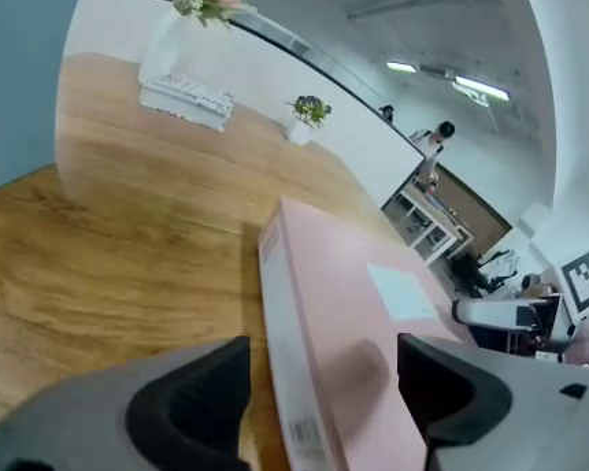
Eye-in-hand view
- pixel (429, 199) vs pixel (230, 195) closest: pixel (230, 195)
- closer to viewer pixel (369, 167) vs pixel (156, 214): pixel (156, 214)
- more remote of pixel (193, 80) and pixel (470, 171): pixel (470, 171)
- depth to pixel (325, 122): 0.722 m
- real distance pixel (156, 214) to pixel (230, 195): 0.095 m
